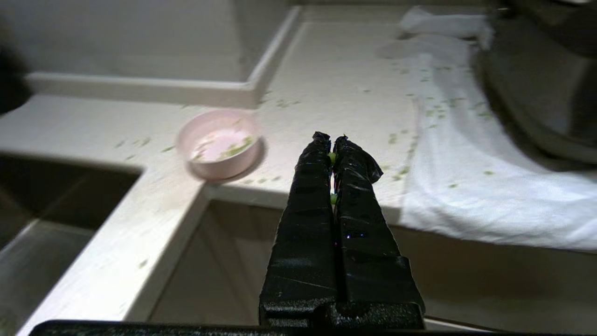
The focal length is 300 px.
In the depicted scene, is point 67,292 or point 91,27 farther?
point 91,27

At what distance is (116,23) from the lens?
519 mm

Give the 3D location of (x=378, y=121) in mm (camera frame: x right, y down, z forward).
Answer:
(126, -85, 501)

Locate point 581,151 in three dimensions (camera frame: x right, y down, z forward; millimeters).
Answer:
(334, -25, 365)

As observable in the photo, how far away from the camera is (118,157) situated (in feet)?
1.57

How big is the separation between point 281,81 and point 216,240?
327mm

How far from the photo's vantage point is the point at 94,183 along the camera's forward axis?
535mm

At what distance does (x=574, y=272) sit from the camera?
1.245 ft

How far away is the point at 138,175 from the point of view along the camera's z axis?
471mm

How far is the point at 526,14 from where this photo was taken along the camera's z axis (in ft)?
1.33

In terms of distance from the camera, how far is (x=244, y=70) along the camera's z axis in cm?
52.3

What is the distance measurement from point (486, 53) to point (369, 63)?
0.22 metres

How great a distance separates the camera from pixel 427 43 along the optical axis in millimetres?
679

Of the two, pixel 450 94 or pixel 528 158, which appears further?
pixel 450 94

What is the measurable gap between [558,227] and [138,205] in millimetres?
512

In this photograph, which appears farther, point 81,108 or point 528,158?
point 81,108

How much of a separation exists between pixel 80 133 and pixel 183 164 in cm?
22.7

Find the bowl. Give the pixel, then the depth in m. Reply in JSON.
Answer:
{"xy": [218, 150], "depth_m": 0.464}
